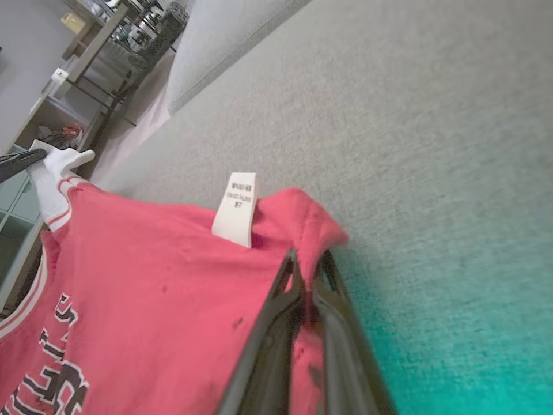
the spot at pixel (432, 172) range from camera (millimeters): 108
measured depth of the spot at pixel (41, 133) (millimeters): 2346
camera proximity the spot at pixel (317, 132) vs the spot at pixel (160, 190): spot at pixel (317, 132)
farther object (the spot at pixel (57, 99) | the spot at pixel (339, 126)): spot at pixel (57, 99)
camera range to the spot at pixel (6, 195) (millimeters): 1951
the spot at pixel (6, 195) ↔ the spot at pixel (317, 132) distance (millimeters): 2519
